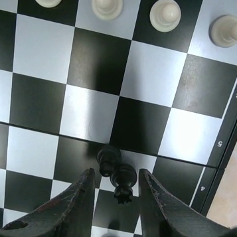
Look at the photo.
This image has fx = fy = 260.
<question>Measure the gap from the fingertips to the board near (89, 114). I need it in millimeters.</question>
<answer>roughly 40 mm</answer>
